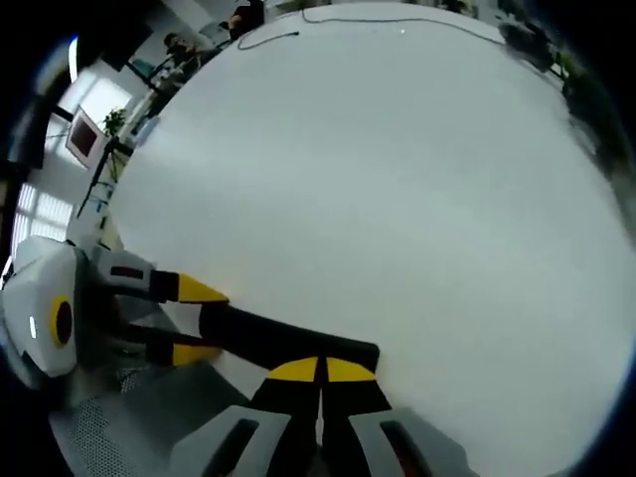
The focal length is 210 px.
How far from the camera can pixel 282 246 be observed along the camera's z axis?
169 mm

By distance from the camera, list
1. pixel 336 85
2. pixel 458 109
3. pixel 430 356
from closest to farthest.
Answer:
pixel 430 356
pixel 458 109
pixel 336 85

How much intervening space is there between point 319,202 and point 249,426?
0.512 feet

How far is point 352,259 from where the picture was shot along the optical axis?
0.149 metres

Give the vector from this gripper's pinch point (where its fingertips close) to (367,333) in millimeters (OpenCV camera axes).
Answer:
(22, -3, 7)

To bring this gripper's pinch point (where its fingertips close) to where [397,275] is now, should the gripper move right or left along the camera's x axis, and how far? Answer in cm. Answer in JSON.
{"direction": "right", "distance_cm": 4.3}

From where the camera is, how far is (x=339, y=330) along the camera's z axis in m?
0.140

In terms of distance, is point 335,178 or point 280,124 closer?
point 335,178

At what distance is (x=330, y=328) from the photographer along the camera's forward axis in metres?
0.142

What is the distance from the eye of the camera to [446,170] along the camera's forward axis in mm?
139

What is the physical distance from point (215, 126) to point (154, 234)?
0.621 ft

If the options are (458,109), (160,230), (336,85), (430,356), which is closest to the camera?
(430,356)

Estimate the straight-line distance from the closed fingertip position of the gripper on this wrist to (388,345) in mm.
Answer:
36

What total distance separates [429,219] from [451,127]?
0.107 m

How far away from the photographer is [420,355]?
120 millimetres

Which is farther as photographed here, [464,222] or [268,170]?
[268,170]

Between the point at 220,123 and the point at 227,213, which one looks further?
the point at 220,123

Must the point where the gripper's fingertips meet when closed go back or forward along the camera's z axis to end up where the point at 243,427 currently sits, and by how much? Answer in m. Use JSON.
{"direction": "back", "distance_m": 0.083}

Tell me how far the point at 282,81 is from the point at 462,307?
0.355 m

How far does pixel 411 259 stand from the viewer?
13.6 cm

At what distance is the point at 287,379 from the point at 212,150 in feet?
0.946

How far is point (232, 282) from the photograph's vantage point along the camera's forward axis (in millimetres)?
176

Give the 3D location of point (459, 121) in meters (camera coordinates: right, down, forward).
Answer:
(0.140, -0.134, 0.141)

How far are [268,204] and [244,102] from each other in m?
0.212

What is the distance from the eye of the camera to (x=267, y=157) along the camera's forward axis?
0.649 ft

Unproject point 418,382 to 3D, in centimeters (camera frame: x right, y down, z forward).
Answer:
(7.0, 8.7, 11.5)

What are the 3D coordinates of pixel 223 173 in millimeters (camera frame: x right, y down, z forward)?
(-112, -97, 215)
